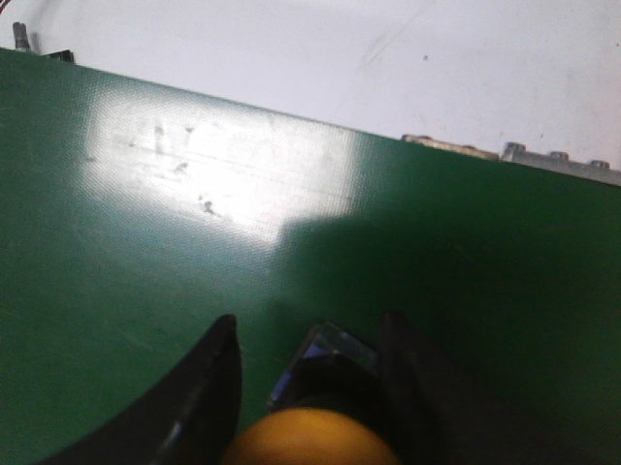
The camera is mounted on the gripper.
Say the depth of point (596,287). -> 156 mm
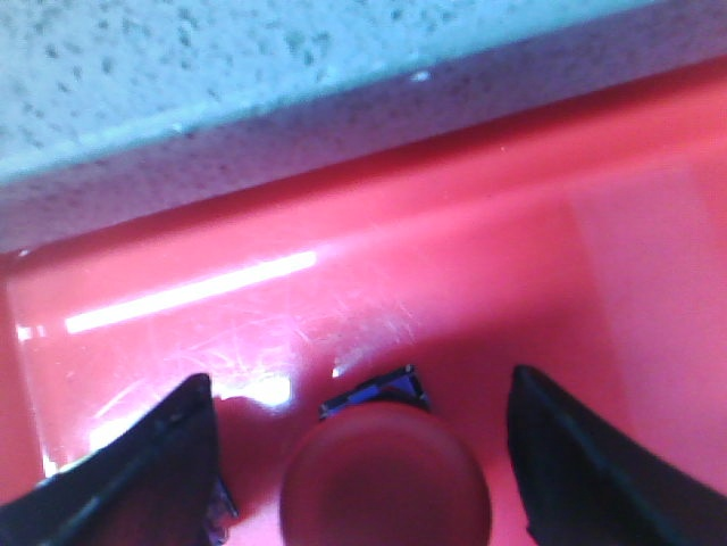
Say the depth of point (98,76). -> 92 mm
